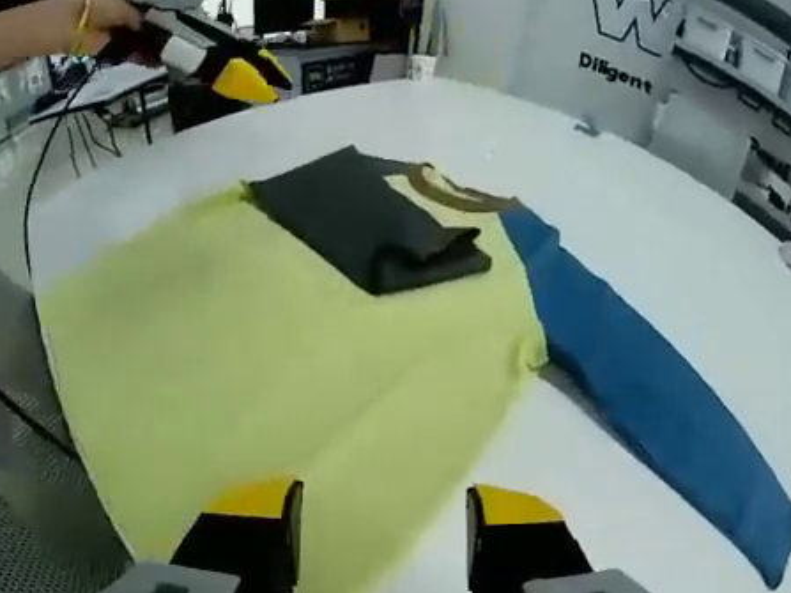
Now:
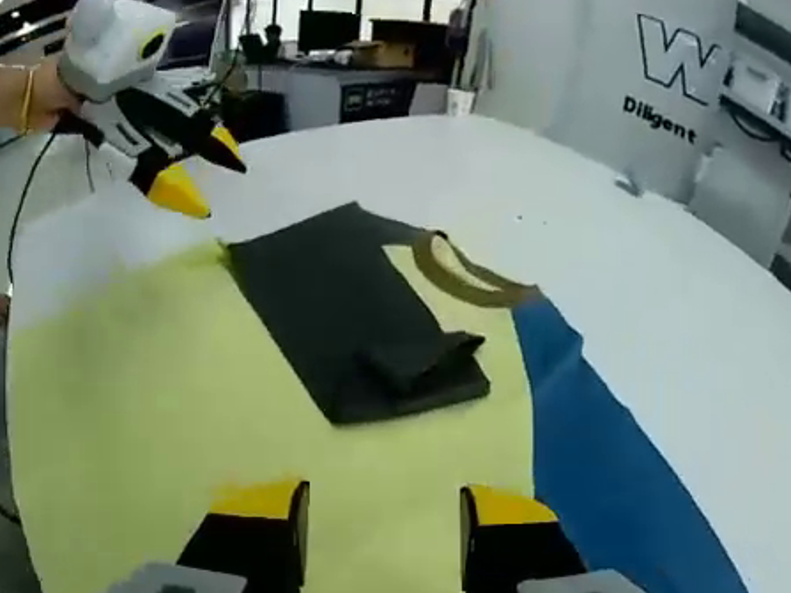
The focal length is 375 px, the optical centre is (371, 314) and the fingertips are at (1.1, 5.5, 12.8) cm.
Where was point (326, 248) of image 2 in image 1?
[334, 179]
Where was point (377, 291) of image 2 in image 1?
[383, 204]
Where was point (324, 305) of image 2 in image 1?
[343, 217]
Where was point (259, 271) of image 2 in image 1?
[280, 199]
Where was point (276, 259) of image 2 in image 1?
[294, 188]
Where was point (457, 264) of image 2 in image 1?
[447, 186]
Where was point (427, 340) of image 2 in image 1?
[432, 233]
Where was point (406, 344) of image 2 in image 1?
[414, 236]
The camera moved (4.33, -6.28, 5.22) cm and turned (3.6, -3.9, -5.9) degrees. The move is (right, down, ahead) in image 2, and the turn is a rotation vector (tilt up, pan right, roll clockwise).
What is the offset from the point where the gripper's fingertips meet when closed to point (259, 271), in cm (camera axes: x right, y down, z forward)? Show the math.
Match in image 1: (280, 199)
Lens distortion: small
Corrected for the turn = (280, 199) rotated by (-3.6, 3.9, 5.9) degrees = (319, 218)
Shift in x = 319 - 259 = 60 px
Pixels from centre = 319 - 371 = -52 px
Depth = (focal length · move right - pixels from centre · move ahead) / shift = (375 · 4.33 - (-52) · 5.22) / 60 = (1623.75 - (-271.44)) / 60 = 1895.19 / 60 = 31.6 cm
Right of the camera ≈ -9.7 cm
Down from the camera ≈ -3.7 cm
From the fingertips = (right, down, depth) - fingertips = (-9.7, -3.7, 31.6) - (1.1, 5.5, 12.8) = (-10.8, -9.2, 18.8) cm
Between the fingers? no
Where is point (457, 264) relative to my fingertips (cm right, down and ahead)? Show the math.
Match in image 1: (447, 186)
Lens distortion: too large to triangulate
Depth by eye ≈ 35.3 cm
Right of the camera ≈ 8.3 cm
Down from the camera ≈ -4.8 cm
From the fingertips = (right, down, depth) - fingertips = (8.3, -4.8, 35.3) - (1.1, 5.5, 12.8) = (7.2, -10.3, 22.5) cm
Between the fingers? no
